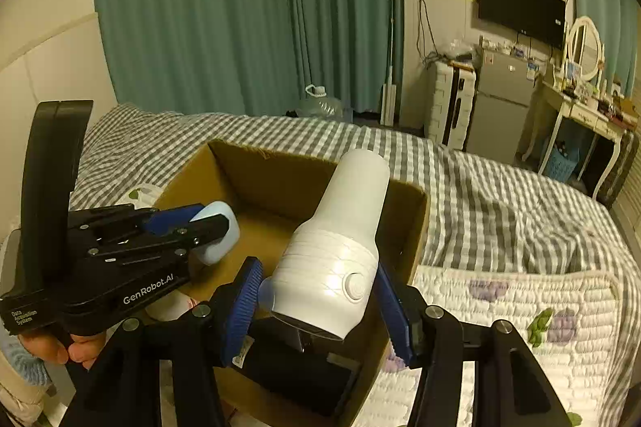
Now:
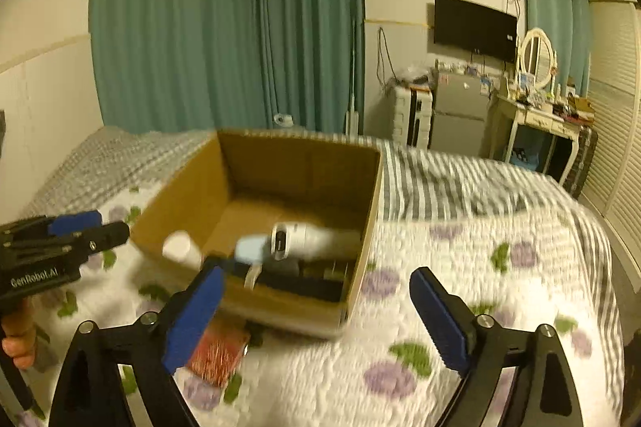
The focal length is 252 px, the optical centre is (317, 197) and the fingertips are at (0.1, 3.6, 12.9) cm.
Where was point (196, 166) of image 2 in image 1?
[191, 176]
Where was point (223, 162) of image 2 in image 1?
[220, 174]
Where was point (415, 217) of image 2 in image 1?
[456, 264]
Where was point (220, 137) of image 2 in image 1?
[212, 148]
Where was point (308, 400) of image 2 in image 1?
out of view
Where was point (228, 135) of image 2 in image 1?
[223, 144]
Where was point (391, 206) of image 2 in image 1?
[429, 241]
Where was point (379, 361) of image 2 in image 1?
out of view
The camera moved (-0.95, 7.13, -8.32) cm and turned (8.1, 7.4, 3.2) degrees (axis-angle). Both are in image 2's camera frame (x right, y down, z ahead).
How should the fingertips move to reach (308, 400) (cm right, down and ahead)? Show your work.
In image 1: out of view, so can't triangulate
Depth ≈ 16.7 cm
Right of the camera ≈ -0.9 cm
Down from the camera ≈ 17.9 cm
From the fingertips = (right, down, depth) - fingertips = (-0.9, 17.9, 16.7) - (0.1, 3.6, 12.9) = (-1.0, 14.3, 3.8) cm
Between the fingers? no
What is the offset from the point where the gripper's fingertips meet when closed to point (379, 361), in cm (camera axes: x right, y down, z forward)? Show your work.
In image 1: out of view, so can't triangulate
Depth ≈ 19.2 cm
Right of the camera ≈ 5.7 cm
Down from the camera ≈ 15.2 cm
From the fingertips = (right, down, depth) - fingertips = (5.7, 15.2, 19.2) - (0.1, 3.6, 12.9) = (5.6, 11.6, 6.3) cm
Between the fingers? no
